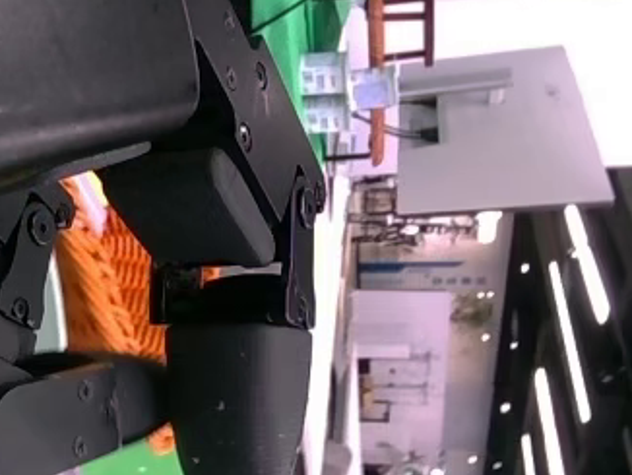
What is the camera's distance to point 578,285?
5.777 meters

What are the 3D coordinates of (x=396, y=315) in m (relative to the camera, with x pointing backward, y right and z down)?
(-5.485, 0.561, 0.559)

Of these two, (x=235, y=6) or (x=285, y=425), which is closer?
(x=285, y=425)

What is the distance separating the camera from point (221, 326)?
0.117m

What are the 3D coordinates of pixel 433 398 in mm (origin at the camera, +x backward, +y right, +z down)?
(-5651, 857, 1191)

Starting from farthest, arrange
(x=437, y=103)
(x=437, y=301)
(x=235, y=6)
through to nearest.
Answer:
(x=437, y=301), (x=437, y=103), (x=235, y=6)

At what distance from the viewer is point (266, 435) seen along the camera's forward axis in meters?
0.120

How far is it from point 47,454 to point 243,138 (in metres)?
0.055

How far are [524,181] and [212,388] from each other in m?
1.326

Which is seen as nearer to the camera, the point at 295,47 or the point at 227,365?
the point at 227,365

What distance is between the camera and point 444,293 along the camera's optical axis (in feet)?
17.795

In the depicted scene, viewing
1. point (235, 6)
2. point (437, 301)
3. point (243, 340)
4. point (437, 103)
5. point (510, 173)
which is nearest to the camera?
point (243, 340)

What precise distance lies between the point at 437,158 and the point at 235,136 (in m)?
1.387

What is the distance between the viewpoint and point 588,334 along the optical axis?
5775 mm

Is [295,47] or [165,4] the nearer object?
[165,4]

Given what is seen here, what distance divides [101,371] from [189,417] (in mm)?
16

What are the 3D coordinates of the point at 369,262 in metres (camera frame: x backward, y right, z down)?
(-5.543, 0.369, 0.189)

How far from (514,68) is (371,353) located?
4.142m

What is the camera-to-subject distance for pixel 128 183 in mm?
115

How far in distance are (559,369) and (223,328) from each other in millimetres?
6056

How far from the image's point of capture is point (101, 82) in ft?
0.255

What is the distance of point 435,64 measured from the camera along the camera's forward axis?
64.48 inches

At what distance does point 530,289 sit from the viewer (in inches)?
230.30
